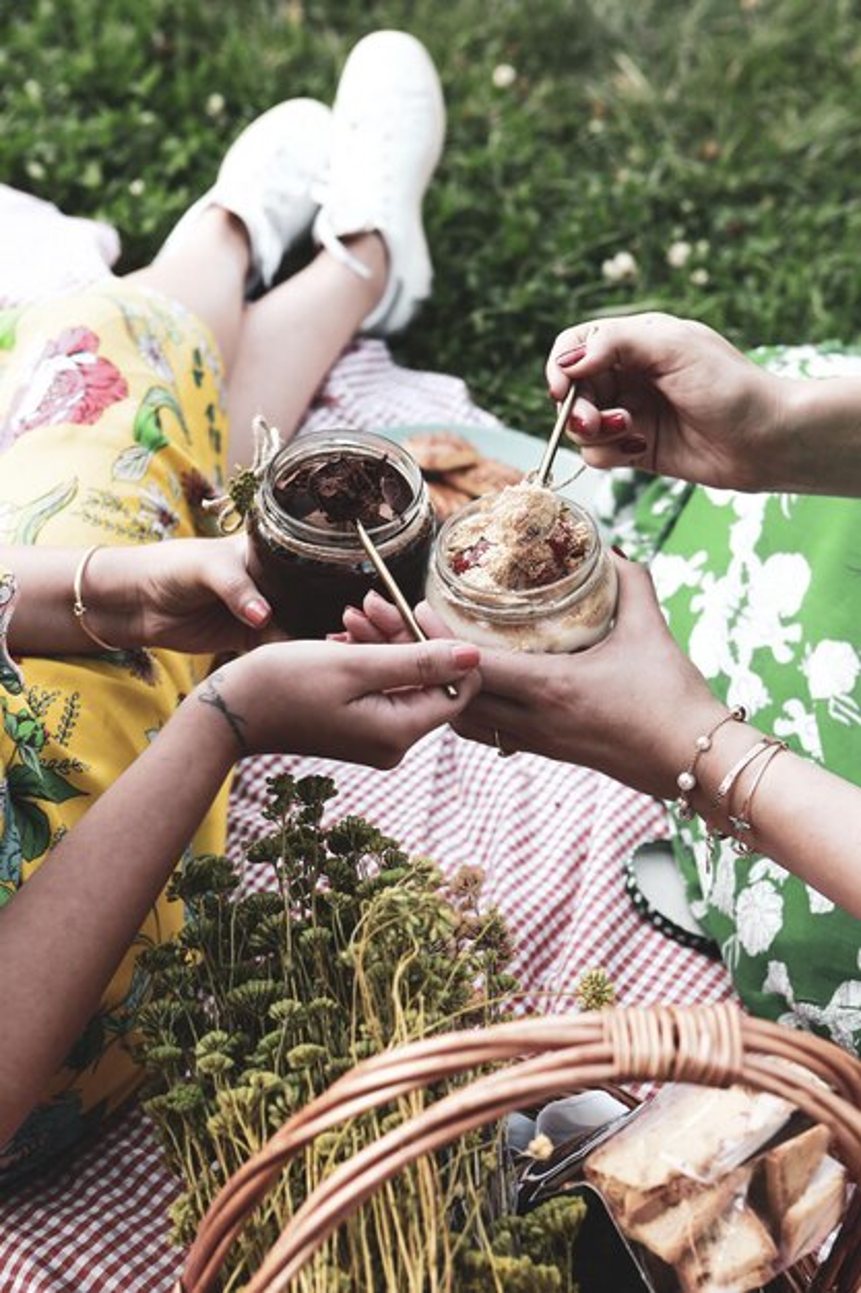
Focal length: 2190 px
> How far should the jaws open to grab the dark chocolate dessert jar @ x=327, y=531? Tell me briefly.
It measures about 8.8 centimetres.
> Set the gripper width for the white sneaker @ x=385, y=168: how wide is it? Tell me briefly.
About 7.7 centimetres.
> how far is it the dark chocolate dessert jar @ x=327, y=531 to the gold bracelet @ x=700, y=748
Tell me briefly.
It's about 19.4 centimetres.
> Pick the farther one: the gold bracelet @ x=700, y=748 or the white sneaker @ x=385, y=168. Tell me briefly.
I think the white sneaker.
